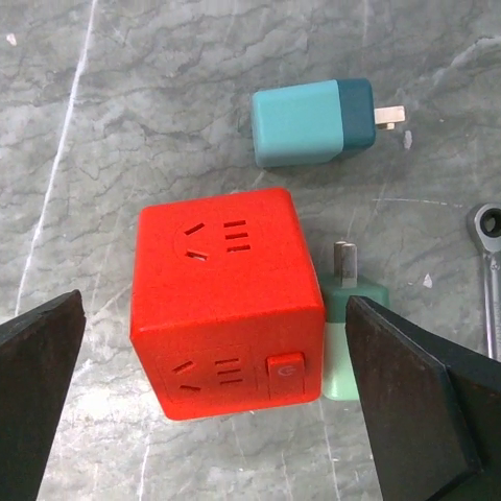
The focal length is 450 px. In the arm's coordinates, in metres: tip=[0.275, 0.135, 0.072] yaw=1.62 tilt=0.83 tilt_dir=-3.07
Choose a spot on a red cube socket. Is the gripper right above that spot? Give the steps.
Red cube socket: at (229, 317)
Where the gripper would land: (215, 305)
Error right in the picture: about 0.005 m
Error up in the picture: about -0.001 m
Picture right, in the arm's axes = (cos(yaw), sin(yaw)) = (cos(1.62), sin(1.62)) = (-0.049, 0.999)
Picture up, in the arm's axes = (-sin(yaw), cos(yaw)) = (-0.999, -0.049)
Move = error right * picture right + error up * picture up = 0.005 * (-0.049, 0.999) + (-0.001) * (-0.999, -0.049) = (0.001, 0.005) m
New position = tip + move = (0.275, 0.135) + (0.001, 0.005) = (0.276, 0.140) m
Distance to move = sqrt(0.001^2 + 0.005^2) = 0.005 m
Lined up (within 0.02 m)? 0.005 < 0.02, so yes
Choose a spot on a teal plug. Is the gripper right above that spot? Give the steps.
Teal plug: at (317, 119)
Where the gripper would land: (215, 305)
Error right in the picture: about 0.037 m
Error up in the picture: about 0.065 m
Picture right, in the arm's axes = (cos(yaw), sin(yaw)) = (cos(1.62), sin(1.62)) = (-0.049, 0.999)
Picture up, in the arm's axes = (-sin(yaw), cos(yaw)) = (-0.999, -0.049)
Move = error right * picture right + error up * picture up = 0.037 * (-0.049, 0.999) + 0.065 * (-0.999, -0.049) = (-0.067, 0.034) m
New position = tip + move = (0.275, 0.135) + (-0.067, 0.034) = (0.208, 0.169) m
Distance to move = sqrt((-0.067)^2 + 0.034^2) = 0.075 m
Lined up (within 0.02 m)? 0.075 >= 0.02, so no
